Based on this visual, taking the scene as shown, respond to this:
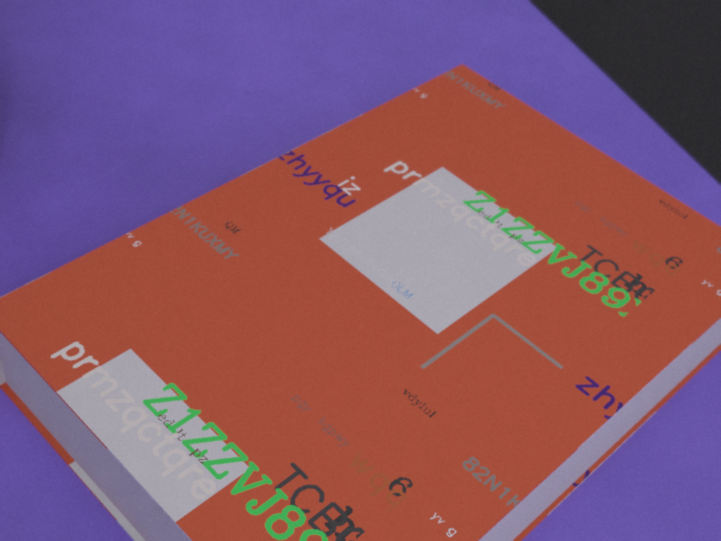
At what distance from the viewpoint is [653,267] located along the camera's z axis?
1.017 ft

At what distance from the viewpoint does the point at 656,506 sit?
0.948 feet

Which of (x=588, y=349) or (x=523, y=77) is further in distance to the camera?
(x=523, y=77)

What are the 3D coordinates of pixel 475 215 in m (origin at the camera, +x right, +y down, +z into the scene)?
(0.037, -0.018, 0.318)

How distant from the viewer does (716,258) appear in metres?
0.316

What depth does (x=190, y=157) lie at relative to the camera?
14.77 inches

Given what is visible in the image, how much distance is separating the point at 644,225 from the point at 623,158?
8.8 centimetres

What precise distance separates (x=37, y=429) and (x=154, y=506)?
0.059 m

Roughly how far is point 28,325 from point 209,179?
116 mm

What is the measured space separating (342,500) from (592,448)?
81 mm

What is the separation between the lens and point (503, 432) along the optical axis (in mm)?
259

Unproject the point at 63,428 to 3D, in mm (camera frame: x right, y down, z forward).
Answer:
(-81, 43, 271)

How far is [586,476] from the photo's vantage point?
29.2 centimetres

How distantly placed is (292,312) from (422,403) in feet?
0.150

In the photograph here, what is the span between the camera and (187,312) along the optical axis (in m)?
0.276

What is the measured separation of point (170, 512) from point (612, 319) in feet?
0.455

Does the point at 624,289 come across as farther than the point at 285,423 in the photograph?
Yes

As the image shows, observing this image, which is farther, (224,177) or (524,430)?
(224,177)

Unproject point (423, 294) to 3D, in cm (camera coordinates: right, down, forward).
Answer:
(1.8, 0.7, 29.1)

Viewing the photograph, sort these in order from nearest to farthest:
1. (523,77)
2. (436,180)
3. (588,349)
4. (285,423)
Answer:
1. (285,423)
2. (588,349)
3. (436,180)
4. (523,77)

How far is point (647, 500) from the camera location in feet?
0.951

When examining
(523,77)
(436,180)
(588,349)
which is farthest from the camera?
(523,77)

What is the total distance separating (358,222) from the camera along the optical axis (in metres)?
0.310
